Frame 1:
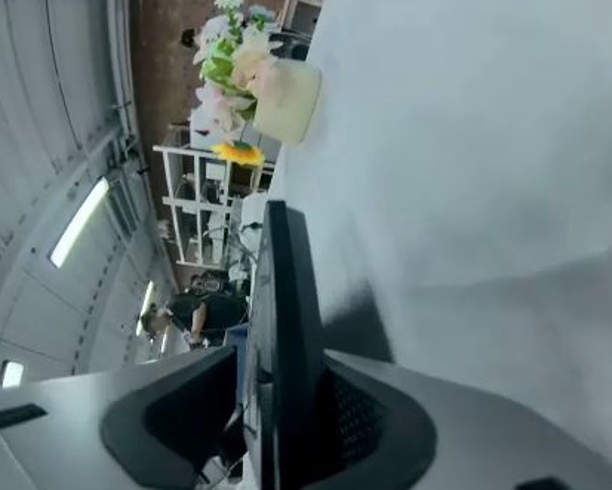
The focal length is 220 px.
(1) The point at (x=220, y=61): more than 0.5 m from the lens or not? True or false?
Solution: false
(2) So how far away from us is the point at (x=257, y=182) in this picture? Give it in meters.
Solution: 3.01 m, roughly.
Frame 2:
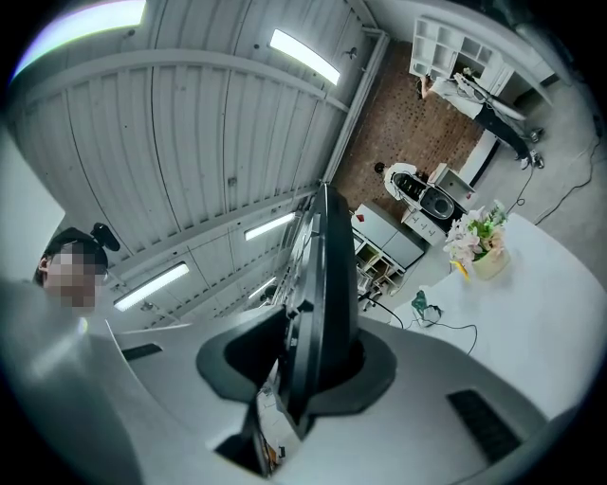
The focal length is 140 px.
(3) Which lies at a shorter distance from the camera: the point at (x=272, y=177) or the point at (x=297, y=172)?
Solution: The point at (x=272, y=177) is closest.
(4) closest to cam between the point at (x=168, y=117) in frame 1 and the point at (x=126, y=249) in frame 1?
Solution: I'd say the point at (x=168, y=117) in frame 1.
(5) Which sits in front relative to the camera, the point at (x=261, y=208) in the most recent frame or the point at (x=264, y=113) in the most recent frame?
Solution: The point at (x=264, y=113) in the most recent frame, I think.
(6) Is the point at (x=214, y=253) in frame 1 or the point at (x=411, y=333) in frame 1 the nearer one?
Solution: The point at (x=411, y=333) in frame 1 sits closer.
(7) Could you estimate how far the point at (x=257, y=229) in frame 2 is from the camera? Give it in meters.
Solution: Maybe 2.47 m.
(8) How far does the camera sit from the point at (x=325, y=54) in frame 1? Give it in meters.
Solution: 0.25 m or so.
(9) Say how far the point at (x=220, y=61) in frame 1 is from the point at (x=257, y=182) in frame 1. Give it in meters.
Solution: roughly 2.90 m
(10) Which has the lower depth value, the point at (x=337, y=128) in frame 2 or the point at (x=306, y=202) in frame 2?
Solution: Going with the point at (x=337, y=128) in frame 2.
